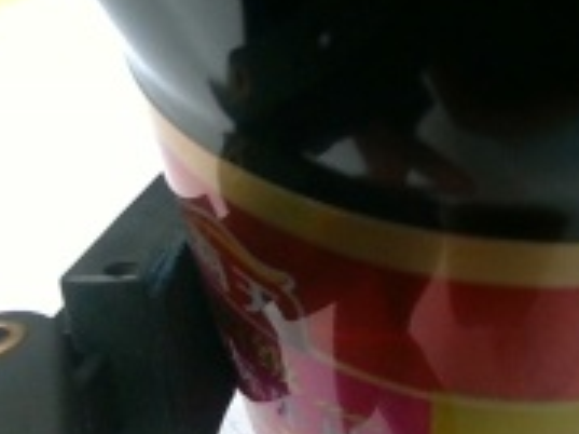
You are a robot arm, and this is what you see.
The range from the camera to the point at (396,341) is 2.4 inches.
The vector from the point at (21,374) to the bottle seen at (477,393) has a length of 1.7 inches.
Along the camera's viewing axis, the point at (418,374) is 2.5 inches out.
Of the point at (551,147) and the point at (21,374), the lower depth value goes to the point at (551,147).
From the lens, the bottle seen at (477,393) is about 2.5 inches away.
The distance from the point at (554,387) to the point at (418,374) is 0.5 inches.
When the point at (525,179) and the point at (37,406) are compared by camera distance, the farther is the point at (37,406).
